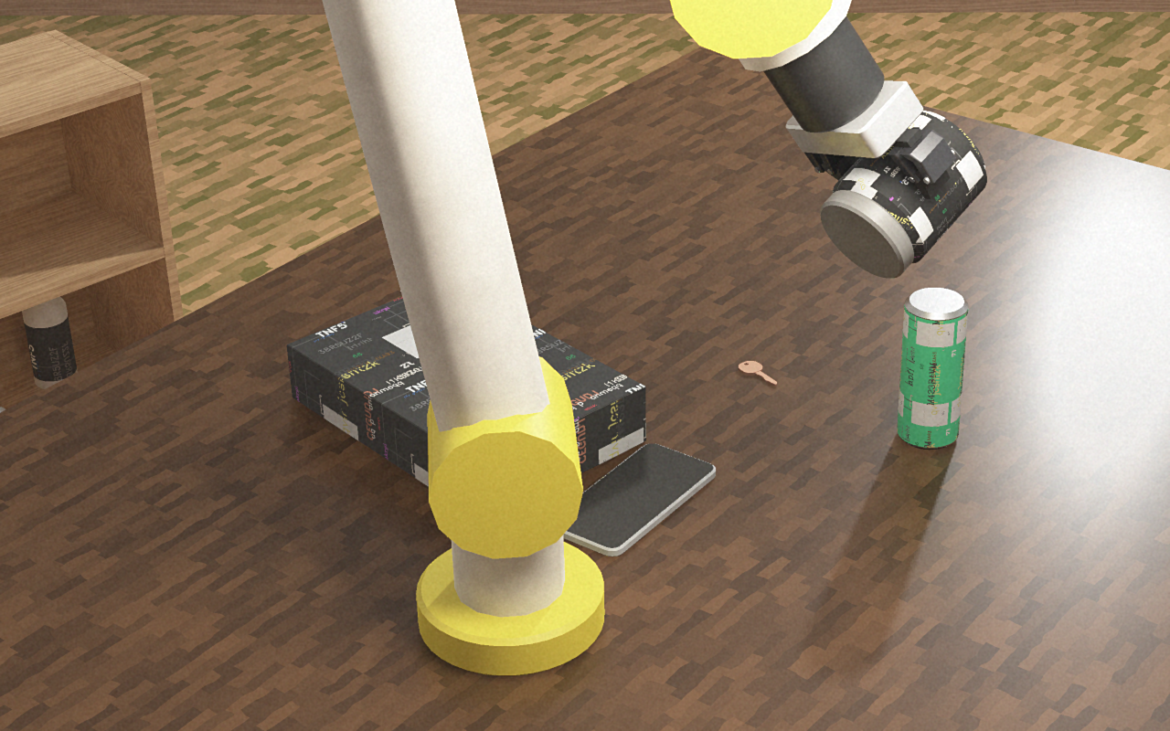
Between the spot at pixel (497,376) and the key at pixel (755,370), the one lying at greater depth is the key at pixel (755,370).
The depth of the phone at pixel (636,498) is 1.73 metres.
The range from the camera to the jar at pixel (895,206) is 1.40 metres.
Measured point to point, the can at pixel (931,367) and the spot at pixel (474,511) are 0.47 metres apart.
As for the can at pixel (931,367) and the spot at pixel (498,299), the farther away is the can at pixel (931,367).
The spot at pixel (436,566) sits 1.61 metres from the camera.
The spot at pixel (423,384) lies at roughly 1.81 metres from the camera.
